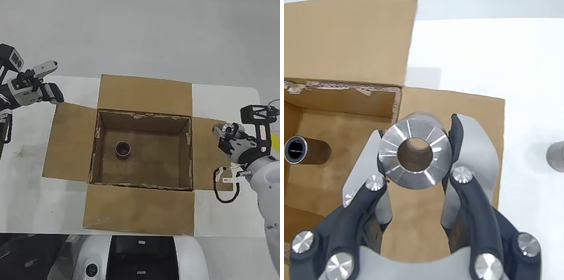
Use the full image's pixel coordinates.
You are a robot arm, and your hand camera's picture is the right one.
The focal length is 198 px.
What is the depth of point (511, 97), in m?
0.368
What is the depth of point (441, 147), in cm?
9.3
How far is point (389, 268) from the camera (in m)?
0.058
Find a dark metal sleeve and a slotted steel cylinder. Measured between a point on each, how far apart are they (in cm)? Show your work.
Dark metal sleeve: at (304, 150), depth ≈ 34.7 cm
Slotted steel cylinder: at (415, 155), depth ≈ 10.1 cm
Difference in the image plane ≈ 20.4 cm
Depth difference = 34.7 − 10.1 = 24.6 cm
Distance = √(difference in the image plane² + depth difference²) = √(20.4² + 24.6²) = 32.0 cm
